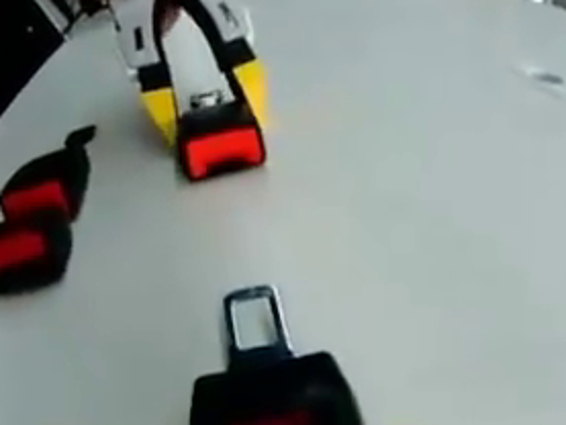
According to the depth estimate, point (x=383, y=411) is 5.3 in from the camera.
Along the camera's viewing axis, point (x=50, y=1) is 43.0 in out.
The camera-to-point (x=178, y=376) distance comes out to 6.1 in.
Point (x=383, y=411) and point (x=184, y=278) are 4.3 in apart.
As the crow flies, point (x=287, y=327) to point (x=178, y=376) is 1.9 in.
